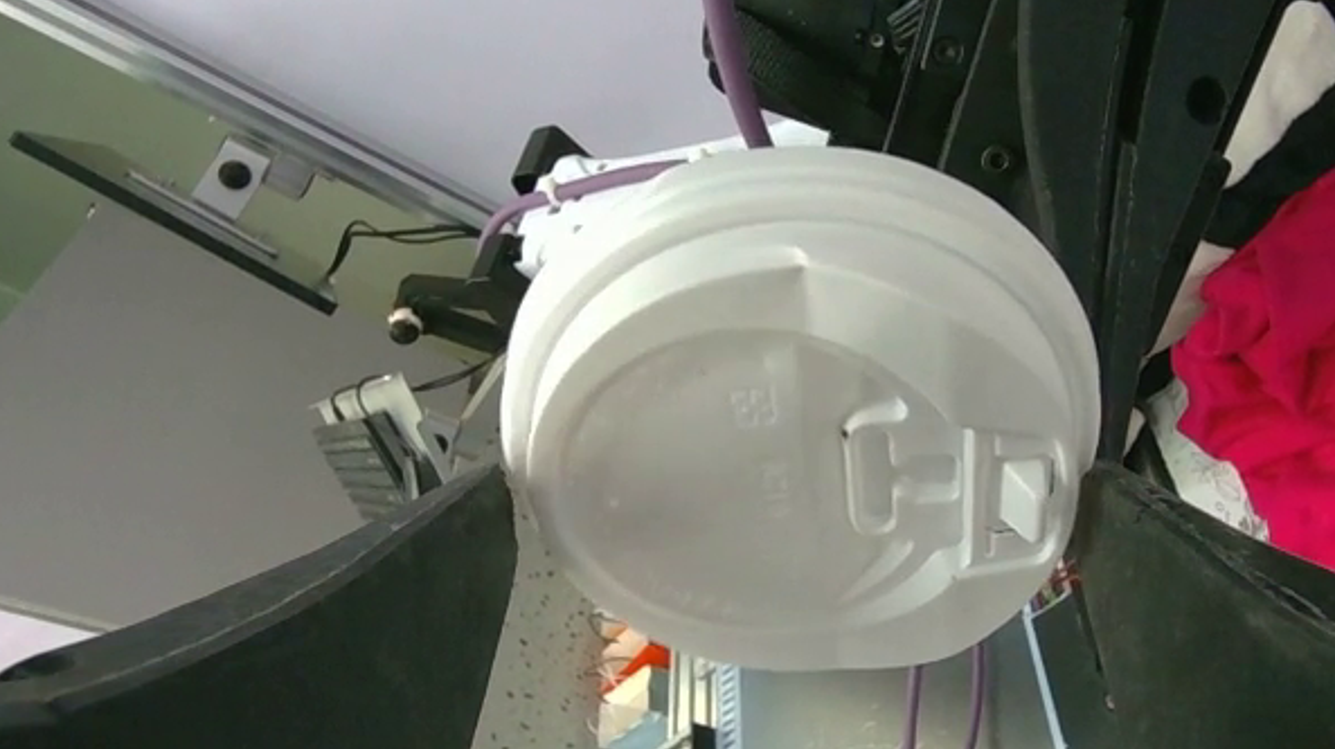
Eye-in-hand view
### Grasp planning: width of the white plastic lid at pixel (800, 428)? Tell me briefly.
I'd say 8.1 cm.

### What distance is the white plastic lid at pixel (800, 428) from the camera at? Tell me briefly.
That's 12.7 cm.

